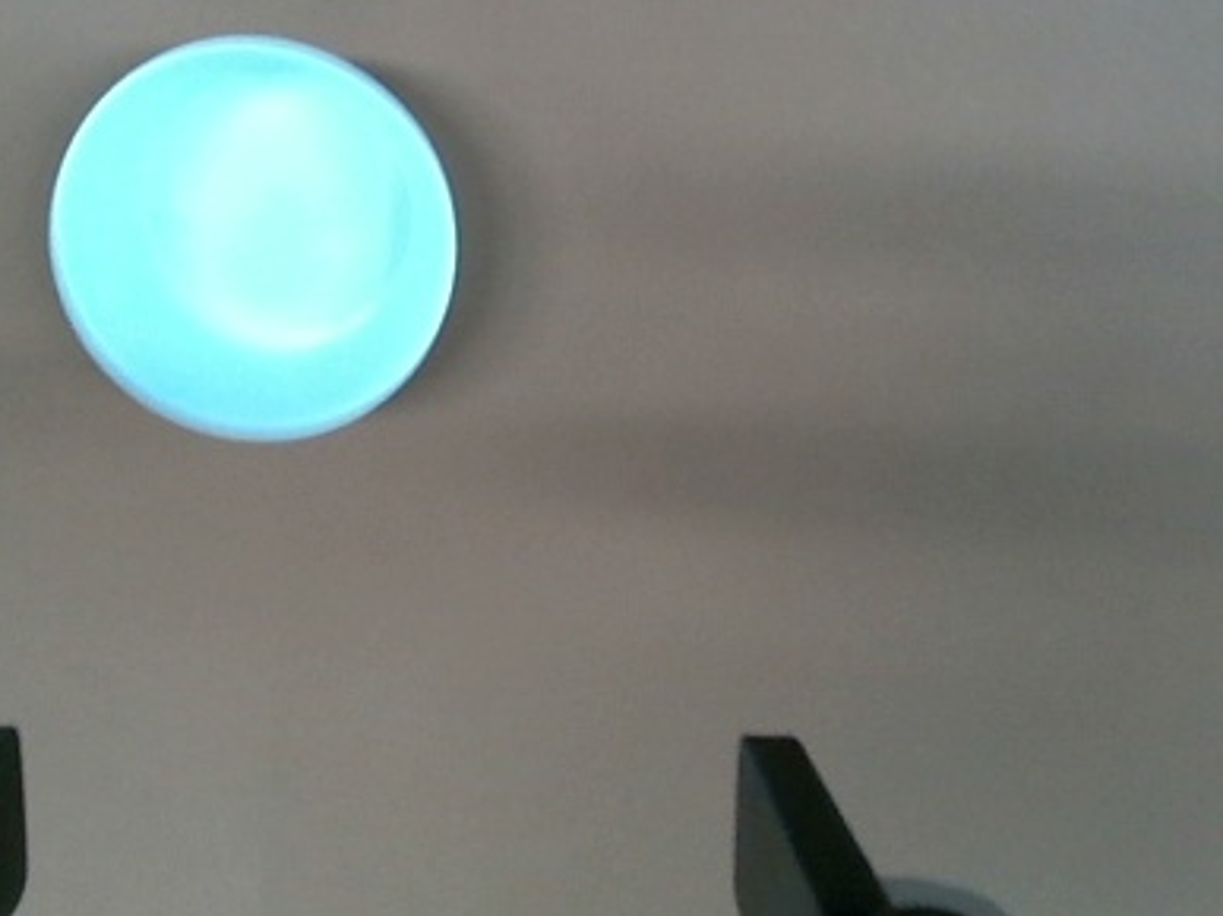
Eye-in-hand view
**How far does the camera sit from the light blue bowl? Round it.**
0.39 m

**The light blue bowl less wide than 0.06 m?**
nope

